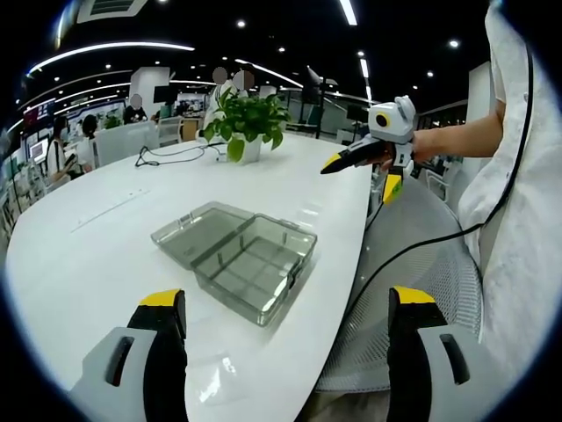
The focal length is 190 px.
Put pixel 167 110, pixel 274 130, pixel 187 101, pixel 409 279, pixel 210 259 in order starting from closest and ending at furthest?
pixel 409 279
pixel 210 259
pixel 274 130
pixel 167 110
pixel 187 101

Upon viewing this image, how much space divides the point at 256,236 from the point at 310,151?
36.56 inches

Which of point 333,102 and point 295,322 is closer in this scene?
point 295,322

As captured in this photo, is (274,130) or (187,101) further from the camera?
(187,101)

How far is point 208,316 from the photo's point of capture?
18.8 cm

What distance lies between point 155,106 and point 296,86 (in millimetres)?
4105

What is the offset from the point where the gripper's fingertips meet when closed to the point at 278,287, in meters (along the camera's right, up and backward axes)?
(-0.012, -0.050, -0.131)

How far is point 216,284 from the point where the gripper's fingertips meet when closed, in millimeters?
112

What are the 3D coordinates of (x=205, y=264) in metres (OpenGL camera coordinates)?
(-0.109, -0.073, -0.228)

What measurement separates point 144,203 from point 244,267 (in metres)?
0.34

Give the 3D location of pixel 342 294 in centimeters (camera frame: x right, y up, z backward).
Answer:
(8.5, -12.5, -24.3)

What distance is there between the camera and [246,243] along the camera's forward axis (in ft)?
1.01

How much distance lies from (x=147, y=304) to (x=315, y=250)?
0.29 m

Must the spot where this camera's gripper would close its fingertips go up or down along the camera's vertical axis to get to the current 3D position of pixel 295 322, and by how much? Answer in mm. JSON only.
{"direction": "down", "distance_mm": 81}

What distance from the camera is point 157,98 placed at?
2.41 metres

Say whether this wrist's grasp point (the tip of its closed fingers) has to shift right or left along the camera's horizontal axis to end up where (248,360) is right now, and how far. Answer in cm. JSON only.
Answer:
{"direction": "left", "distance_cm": 4.2}

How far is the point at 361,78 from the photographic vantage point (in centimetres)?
377.5

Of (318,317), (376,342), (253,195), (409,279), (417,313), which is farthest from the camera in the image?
(253,195)

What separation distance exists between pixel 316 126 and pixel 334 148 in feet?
2.15

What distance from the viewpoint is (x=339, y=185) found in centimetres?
63.7

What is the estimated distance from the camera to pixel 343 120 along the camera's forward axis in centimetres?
475.6

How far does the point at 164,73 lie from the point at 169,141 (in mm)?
3191

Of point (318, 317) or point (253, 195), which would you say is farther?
point (253, 195)

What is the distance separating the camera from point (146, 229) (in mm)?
299

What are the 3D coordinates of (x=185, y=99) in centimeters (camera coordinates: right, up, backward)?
(-275.9, 307.1, -393.4)

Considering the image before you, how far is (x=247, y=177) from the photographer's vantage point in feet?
1.98

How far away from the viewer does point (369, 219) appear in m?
0.45
